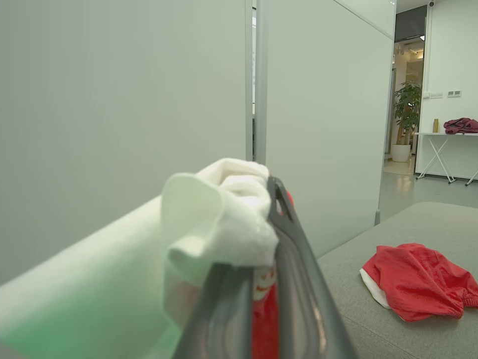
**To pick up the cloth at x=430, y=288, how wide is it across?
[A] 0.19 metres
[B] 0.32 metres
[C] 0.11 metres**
A

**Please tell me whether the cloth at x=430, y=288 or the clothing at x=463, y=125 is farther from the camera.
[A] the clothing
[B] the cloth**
A

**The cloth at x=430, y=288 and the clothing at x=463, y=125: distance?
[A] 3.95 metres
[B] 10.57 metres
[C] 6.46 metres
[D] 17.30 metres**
A

